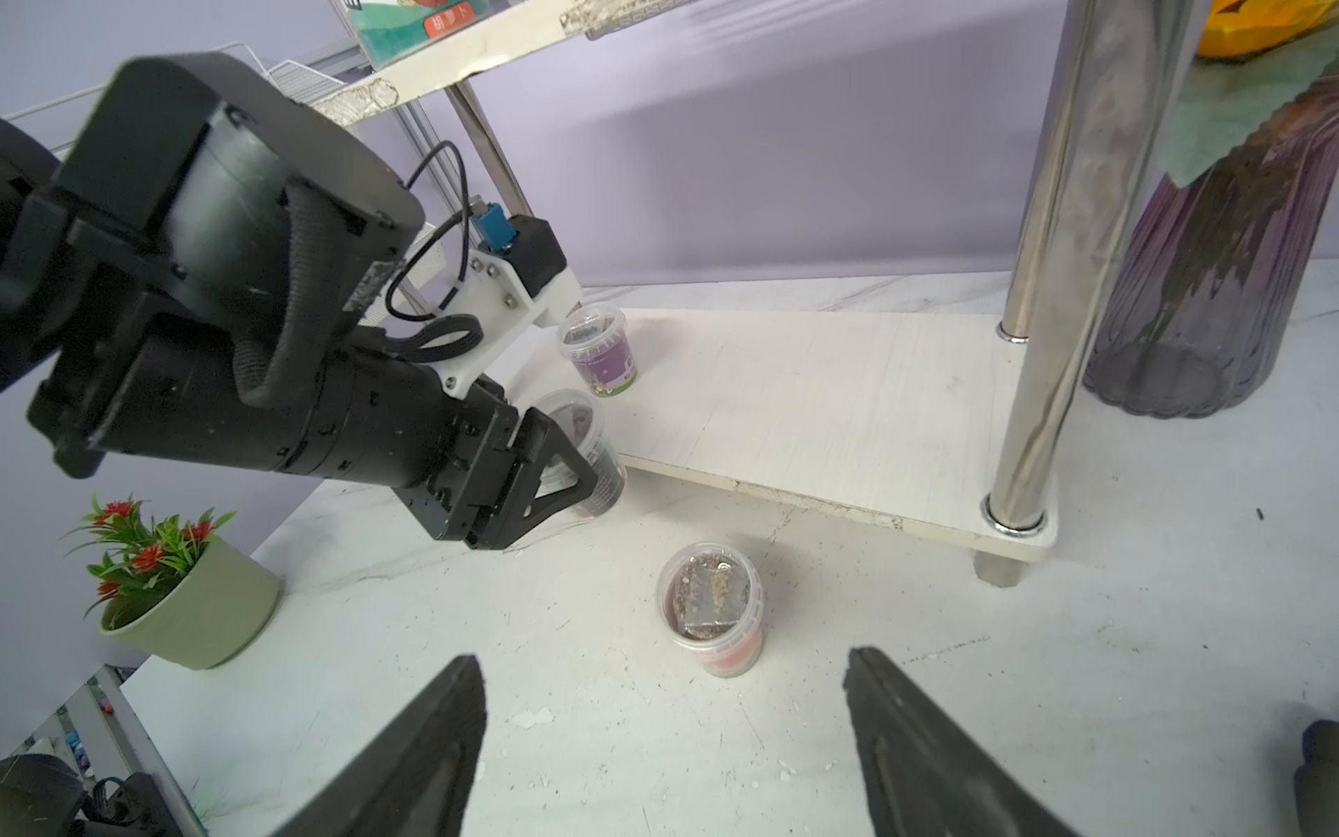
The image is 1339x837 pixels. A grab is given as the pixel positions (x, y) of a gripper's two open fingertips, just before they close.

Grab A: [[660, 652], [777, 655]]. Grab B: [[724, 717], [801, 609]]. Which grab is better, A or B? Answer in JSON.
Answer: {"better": "A", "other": "slips"}

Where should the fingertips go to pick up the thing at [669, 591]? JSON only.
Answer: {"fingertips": [[659, 652], [774, 582]]}

